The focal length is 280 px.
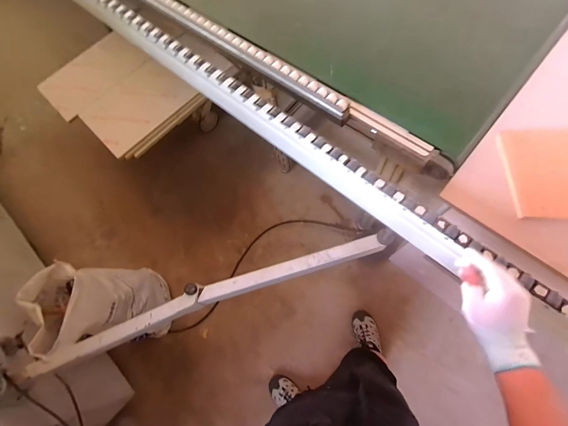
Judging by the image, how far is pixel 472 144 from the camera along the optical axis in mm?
802

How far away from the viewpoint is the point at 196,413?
1.247 metres

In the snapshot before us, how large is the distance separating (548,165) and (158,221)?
1676mm

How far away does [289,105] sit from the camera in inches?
51.36

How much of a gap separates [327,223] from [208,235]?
67.4cm

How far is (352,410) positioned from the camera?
434mm

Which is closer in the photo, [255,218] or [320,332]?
[320,332]

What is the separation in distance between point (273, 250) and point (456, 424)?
1100 millimetres

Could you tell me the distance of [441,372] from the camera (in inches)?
49.02

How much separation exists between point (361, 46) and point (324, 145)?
40.3 centimetres

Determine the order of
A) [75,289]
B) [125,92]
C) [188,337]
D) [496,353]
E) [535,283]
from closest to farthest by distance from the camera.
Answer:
1. [496,353]
2. [535,283]
3. [75,289]
4. [188,337]
5. [125,92]

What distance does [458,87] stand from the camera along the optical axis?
2.757 ft

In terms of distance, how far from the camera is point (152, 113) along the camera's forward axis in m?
1.513

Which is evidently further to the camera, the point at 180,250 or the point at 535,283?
the point at 180,250

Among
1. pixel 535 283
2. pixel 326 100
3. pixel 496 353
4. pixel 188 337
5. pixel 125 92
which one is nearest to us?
pixel 496 353

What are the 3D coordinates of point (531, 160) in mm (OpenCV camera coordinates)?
(659, -139, 748)

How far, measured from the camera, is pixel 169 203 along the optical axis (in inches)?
64.82

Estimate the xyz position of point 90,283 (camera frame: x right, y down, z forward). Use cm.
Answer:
(-66.2, 24.2, 96.1)

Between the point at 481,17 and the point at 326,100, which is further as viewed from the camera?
the point at 481,17

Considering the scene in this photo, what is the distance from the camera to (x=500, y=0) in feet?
3.151

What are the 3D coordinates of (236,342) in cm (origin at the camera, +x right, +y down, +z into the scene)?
(-22.9, 62.8, 136.4)

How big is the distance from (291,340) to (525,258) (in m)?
1.032

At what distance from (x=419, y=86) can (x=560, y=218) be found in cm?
50.9
